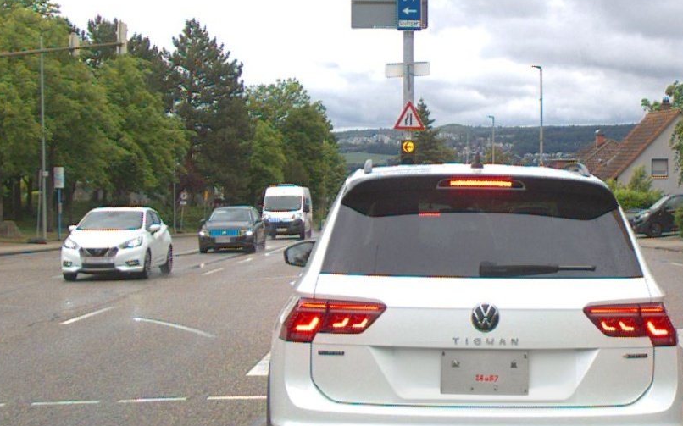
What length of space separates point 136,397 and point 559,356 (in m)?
6.14

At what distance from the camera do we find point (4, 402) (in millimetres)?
10786

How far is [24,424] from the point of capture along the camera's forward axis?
32.2ft

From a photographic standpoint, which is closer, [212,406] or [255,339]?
[212,406]

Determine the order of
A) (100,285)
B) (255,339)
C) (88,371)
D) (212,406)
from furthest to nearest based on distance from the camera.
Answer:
(100,285) → (255,339) → (88,371) → (212,406)

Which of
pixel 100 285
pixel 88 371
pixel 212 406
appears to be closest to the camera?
pixel 212 406

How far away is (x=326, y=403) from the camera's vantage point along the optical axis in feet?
17.8

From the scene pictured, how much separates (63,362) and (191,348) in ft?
4.95

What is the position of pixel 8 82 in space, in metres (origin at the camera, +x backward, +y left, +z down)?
(-58.98, 13.96, -5.23)

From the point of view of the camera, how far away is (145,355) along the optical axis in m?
13.9

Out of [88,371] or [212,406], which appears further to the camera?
[88,371]

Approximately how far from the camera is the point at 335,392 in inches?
215

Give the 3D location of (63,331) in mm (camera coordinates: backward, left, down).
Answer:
(-16939, 3336, 1360)

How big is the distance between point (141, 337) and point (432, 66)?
2103 centimetres

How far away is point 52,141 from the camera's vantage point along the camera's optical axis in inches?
2639

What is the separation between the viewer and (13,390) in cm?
1160

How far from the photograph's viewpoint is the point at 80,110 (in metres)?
65.4

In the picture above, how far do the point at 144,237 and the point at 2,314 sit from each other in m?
9.21

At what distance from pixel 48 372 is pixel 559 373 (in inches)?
328

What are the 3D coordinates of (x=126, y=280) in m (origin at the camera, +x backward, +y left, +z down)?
(-27.98, 4.28, 1.29)

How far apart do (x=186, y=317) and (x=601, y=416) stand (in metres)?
13.7

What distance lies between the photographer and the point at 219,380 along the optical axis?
38.6 feet
